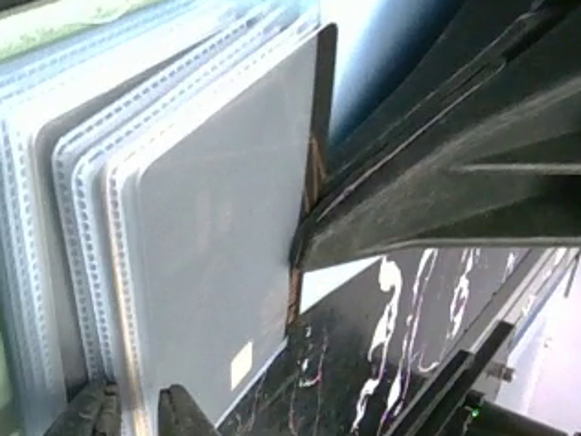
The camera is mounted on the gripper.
From where the picture was taken, pixel x=249, y=142 is about 0.146 meters away.
Looking through the camera, pixel x=98, y=232 is about 0.119 meters away.
Straight-line distance, pixel x=171, y=24 to pixel x=249, y=142: 0.025 meters.
Relative to the camera, pixel x=381, y=155 sits at a depth of 0.175 meters.
Pixel x=136, y=389 sits 0.140 meters from the camera.
For pixel x=322, y=22 versus pixel x=171, y=24, closer to the camera is pixel x=171, y=24.
Pixel x=136, y=389 lies at a distance from pixel x=41, y=378 of about 0.018 meters.
